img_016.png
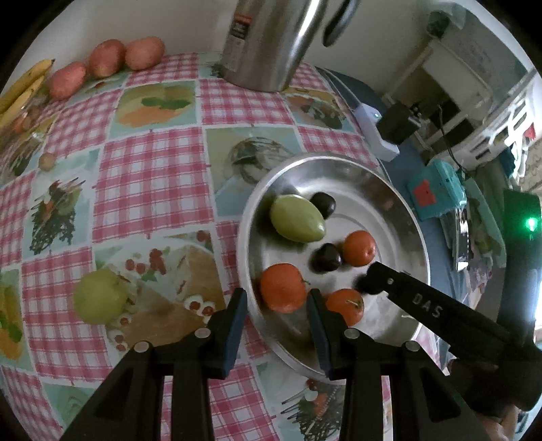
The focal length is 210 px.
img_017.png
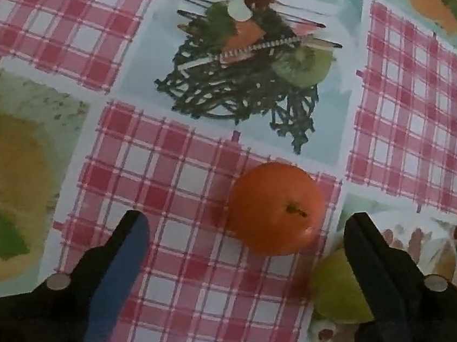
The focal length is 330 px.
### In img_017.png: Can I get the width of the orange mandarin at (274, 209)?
3.9 cm

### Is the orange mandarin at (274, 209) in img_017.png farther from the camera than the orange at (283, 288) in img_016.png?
No

